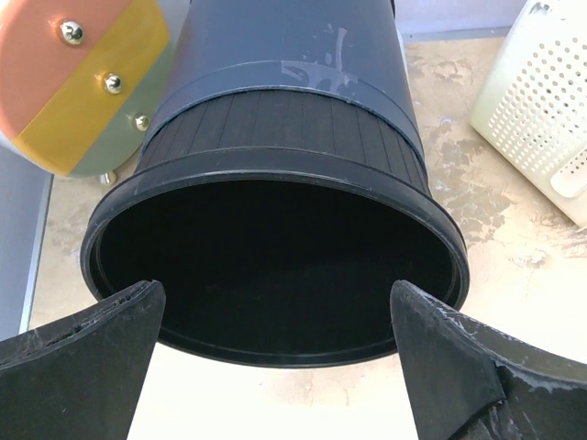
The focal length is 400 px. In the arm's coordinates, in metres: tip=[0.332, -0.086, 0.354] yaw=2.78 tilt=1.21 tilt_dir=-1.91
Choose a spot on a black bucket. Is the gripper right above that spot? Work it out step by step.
Black bucket: at (274, 213)
Spot straight below the gripper: (297, 337)
Offset right in the picture ≈ -0.022 m
Offset up in the picture ≈ 0.111 m
Picture right, in the arm's axes = (cos(yaw), sin(yaw)) = (cos(2.78), sin(2.78)) = (-0.935, 0.354)
Picture up, in the arm's axes = (-sin(yaw), cos(yaw)) = (-0.354, -0.935)
Move = offset right × picture right + offset up × picture up = -0.022 × (-0.935, 0.354) + 0.111 × (-0.354, -0.935) = (-0.019, -0.112) m
Target = tip + move = (0.332, -0.086) + (-0.019, -0.112) = (0.313, -0.198) m
Length of the move = √((-0.019)² + (-0.112)²) = 0.114 m
Lined up (within 0.02 m)? 0.114 ≥ 0.02, so no
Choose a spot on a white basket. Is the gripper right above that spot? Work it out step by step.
White basket: at (571, 112)
Spot straight below the gripper: (297, 337)
Offset right in the picture ≈ 0.268 m
Offset up in the picture ≈ 0.208 m
Picture right, in the arm's axes = (cos(yaw), sin(yaw)) = (cos(2.78), sin(2.78)) = (-0.935, 0.354)
Picture up, in the arm's axes = (-sin(yaw), cos(yaw)) = (-0.354, -0.935)
Move = offset right × picture right + offset up × picture up = 0.268 × (-0.935, 0.354) + 0.208 × (-0.354, -0.935) = (-0.324, -0.100) m
Target = tip + move = (0.332, -0.086) + (-0.324, -0.100) = (0.008, -0.186) m
Length of the move = √((-0.324)² + (-0.100)²) = 0.339 m
Lined up (within 0.02 m)? 0.339 ≥ 0.02, so no
